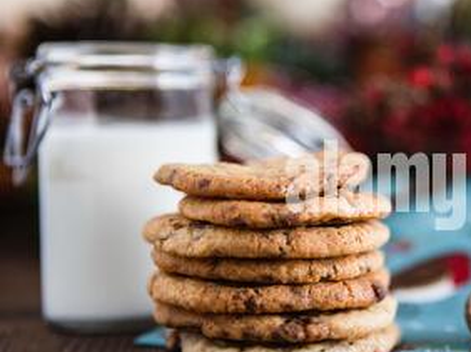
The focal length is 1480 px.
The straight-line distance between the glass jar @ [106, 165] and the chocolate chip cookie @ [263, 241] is 0.10 m.
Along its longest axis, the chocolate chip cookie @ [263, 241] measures 0.08 m.
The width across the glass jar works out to 0.08 m.
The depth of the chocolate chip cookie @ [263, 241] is 0.48 m.
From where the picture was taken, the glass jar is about 0.55 m away.
